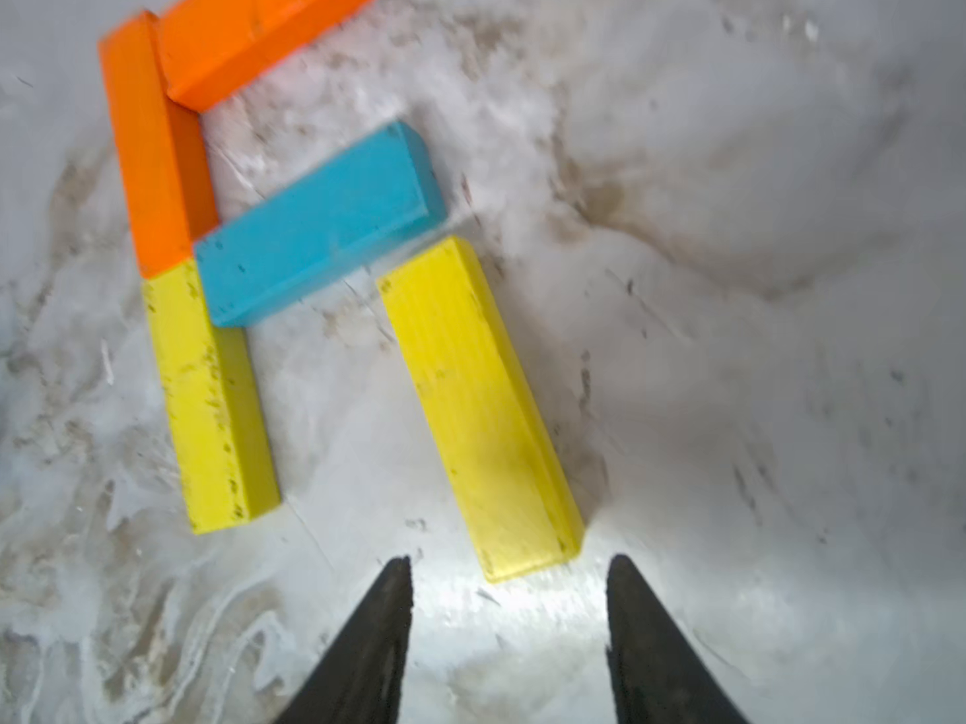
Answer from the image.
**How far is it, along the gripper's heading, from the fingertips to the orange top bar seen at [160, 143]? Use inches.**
approximately 4.3 inches

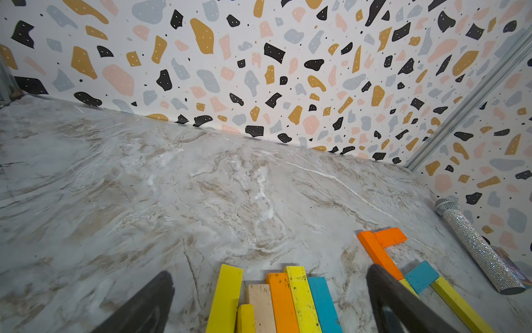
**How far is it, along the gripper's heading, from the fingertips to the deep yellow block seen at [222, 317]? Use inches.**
approximately 2.1 inches

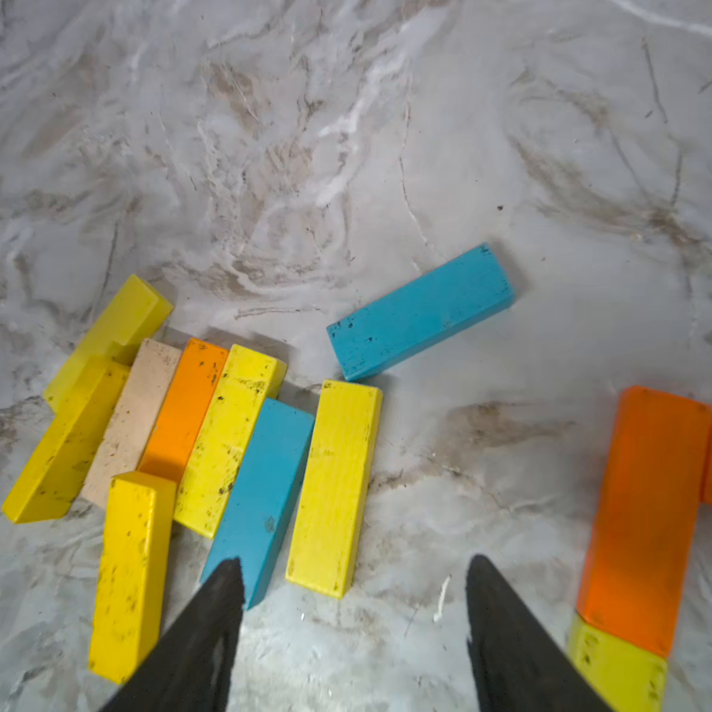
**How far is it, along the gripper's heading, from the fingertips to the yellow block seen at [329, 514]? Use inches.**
approximately 2.9 inches

